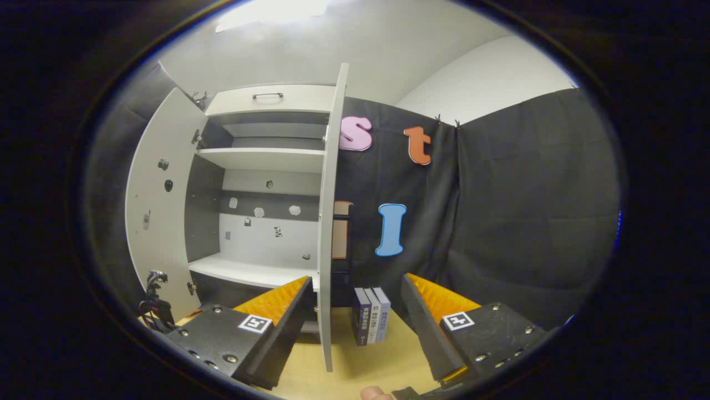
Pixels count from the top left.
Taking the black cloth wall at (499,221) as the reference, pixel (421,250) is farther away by 30.0 centimetres.
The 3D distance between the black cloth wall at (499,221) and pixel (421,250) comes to 47.0 centimetres.
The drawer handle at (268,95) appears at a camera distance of 47.5 centimetres.
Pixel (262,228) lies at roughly 74.0 centimetres from the camera.
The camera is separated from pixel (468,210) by 80.1 centimetres.
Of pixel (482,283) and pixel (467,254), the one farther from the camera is pixel (467,254).
